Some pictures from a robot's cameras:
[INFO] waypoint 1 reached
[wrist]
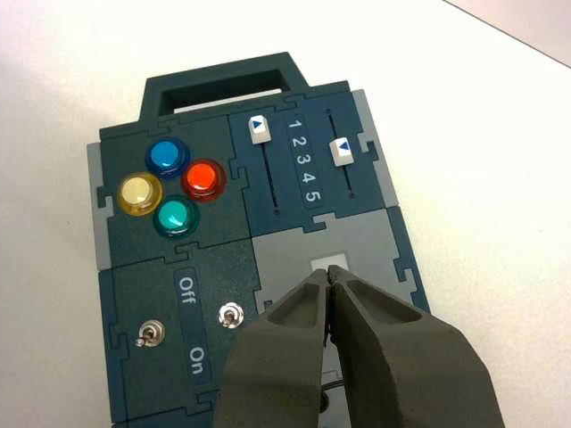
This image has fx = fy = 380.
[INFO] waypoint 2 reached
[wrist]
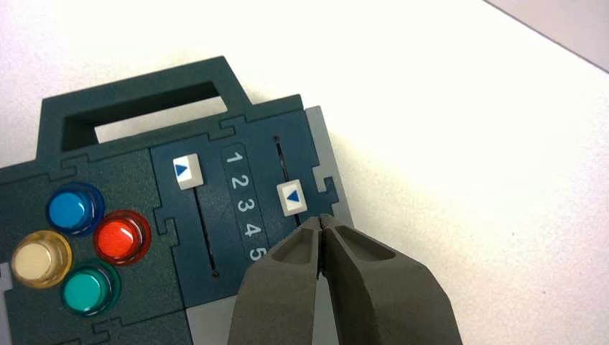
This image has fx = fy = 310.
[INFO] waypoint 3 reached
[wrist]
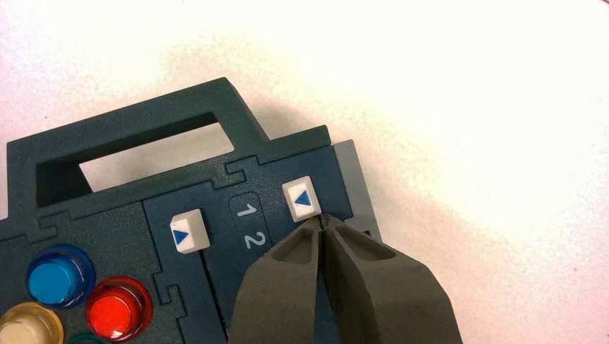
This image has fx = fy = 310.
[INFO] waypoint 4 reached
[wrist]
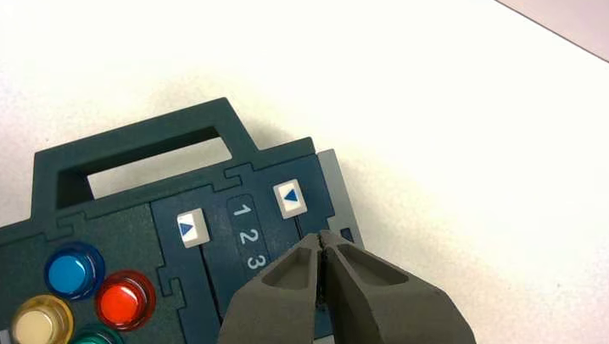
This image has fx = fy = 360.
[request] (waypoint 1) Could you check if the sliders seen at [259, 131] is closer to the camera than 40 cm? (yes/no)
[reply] yes
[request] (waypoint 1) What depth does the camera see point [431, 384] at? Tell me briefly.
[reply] The image puts point [431, 384] at a depth of 6.9 cm.
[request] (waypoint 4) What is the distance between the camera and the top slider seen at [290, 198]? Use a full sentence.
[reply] In camera coordinates, the top slider seen at [290, 198] has a depth of 20.2 cm.
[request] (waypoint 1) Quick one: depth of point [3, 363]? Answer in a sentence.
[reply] The distance from the camera to point [3, 363] comes out to 34.4 cm.
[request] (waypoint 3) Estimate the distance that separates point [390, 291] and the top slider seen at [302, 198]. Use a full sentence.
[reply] The direct distance between point [390, 291] and the top slider seen at [302, 198] works out to 7.4 cm.
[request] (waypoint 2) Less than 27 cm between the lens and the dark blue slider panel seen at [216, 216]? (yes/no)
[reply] yes
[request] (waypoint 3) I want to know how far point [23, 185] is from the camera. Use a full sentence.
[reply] Relative to the camera, point [23, 185] sits at a depth of 15.4 cm.
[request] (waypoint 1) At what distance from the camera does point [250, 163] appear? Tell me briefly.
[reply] In camera coordinates, point [250, 163] has a depth of 28.7 cm.
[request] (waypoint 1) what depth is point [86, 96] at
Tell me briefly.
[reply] Point [86, 96] has a depth from the camera of 40.8 cm.
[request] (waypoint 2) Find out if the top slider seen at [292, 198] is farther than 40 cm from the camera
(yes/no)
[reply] no
